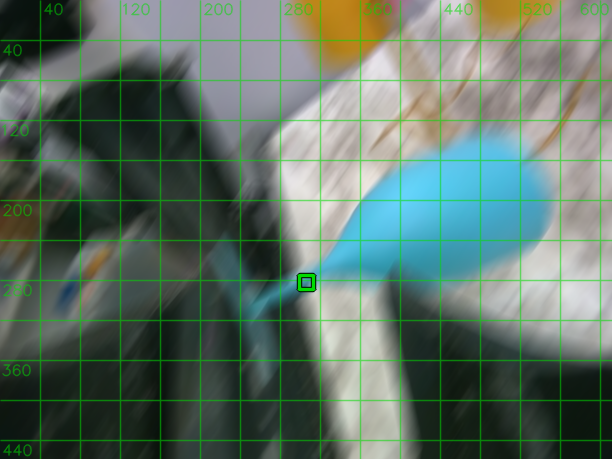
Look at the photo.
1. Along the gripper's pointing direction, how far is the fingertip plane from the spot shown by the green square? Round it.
about 0.03m
